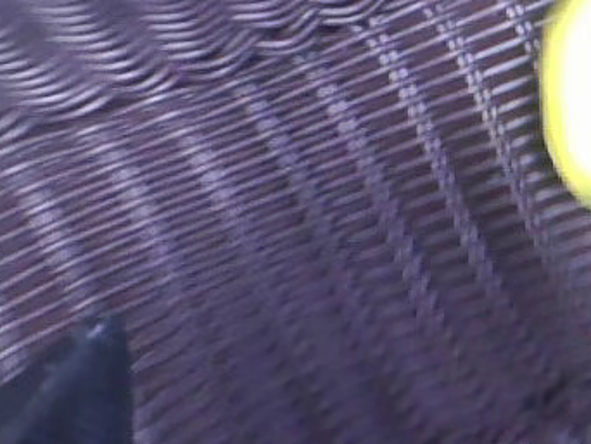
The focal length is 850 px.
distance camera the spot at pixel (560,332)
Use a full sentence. In this image, the depth of the spot at pixel (560,332) is roughly 26.3 cm.
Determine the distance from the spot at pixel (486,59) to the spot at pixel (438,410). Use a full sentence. distance from the spot at pixel (486,59) to the spot at pixel (438,410) is roughly 10.9 cm
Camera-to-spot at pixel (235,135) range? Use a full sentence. From the look of it, the spot at pixel (235,135) is 25.8 cm from the camera.
